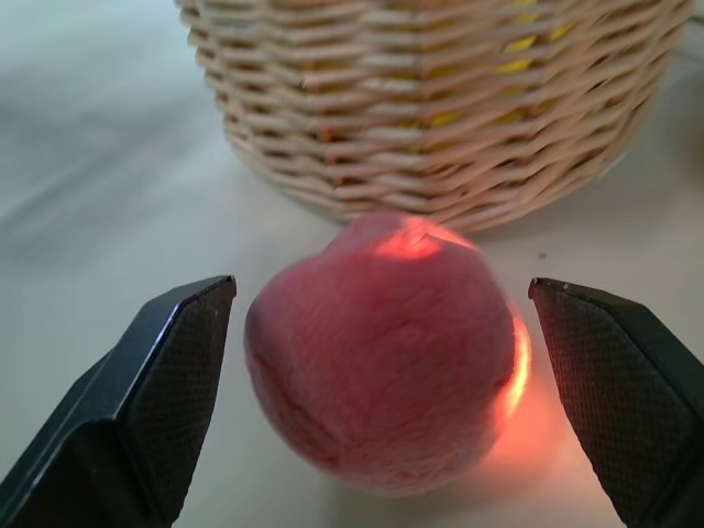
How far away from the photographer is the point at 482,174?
0.132 m

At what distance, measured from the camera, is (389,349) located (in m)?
0.081

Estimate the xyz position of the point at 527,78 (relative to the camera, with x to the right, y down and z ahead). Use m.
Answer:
(0.047, -0.048, 0.112)

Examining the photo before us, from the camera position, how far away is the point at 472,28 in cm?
10.1

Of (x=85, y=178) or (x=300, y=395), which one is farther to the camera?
(x=85, y=178)

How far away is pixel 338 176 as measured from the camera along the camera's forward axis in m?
0.147

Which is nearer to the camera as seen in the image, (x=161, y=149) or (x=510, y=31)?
(x=510, y=31)

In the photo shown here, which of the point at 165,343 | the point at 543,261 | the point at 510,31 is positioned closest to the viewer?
the point at 165,343

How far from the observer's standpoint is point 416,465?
0.274 feet

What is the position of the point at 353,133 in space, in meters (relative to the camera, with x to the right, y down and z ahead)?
(0.002, -0.039, 0.130)

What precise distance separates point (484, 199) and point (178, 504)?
11.5 cm

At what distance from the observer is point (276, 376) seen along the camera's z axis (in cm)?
8.6

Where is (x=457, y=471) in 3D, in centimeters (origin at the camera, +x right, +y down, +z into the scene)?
(2.3, 4.4, 9.1)

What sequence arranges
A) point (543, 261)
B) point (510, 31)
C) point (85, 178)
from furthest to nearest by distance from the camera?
1. point (85, 178)
2. point (543, 261)
3. point (510, 31)

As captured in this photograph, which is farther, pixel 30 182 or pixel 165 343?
pixel 30 182

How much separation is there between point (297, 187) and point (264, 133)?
23mm

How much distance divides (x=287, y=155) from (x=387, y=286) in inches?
3.49

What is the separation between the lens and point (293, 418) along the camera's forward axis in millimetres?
85

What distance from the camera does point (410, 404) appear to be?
81 millimetres

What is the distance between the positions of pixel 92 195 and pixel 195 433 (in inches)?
6.97

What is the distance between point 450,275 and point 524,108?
63mm

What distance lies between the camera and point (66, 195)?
213 millimetres

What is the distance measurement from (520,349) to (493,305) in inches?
0.54
